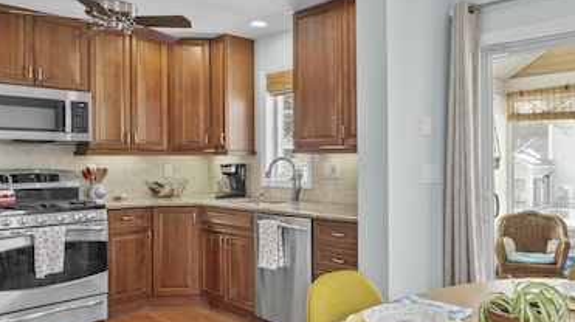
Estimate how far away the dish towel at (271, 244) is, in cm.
366.0
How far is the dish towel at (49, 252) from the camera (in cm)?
359.0
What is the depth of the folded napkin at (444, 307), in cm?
165.6
